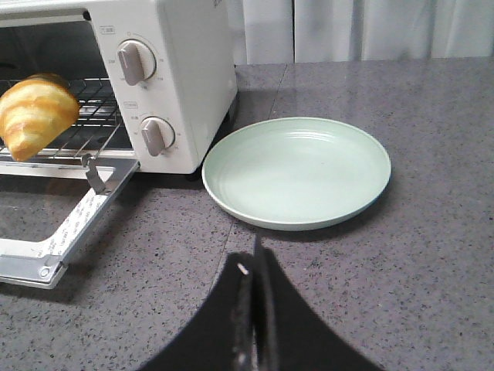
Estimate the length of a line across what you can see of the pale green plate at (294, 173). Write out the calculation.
Actual size ≈ 18.9 cm
Edge pixels: (202, 173), (390, 173)
Size in the image = 390 − 202 = 188 px
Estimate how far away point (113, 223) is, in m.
0.40
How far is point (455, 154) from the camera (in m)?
0.43
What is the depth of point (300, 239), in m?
0.35
